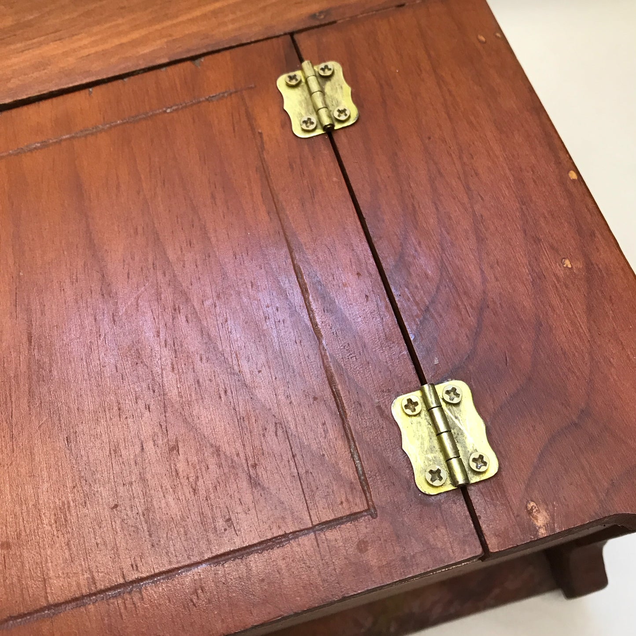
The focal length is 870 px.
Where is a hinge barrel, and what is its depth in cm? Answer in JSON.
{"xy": [444, 436], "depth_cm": 18.7}
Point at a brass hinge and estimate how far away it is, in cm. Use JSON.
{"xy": [444, 437], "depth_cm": 18.7}
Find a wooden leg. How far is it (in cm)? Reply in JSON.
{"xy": [578, 568], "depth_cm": 25.9}
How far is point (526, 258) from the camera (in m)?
0.202
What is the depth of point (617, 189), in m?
0.322
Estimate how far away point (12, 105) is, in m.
0.225
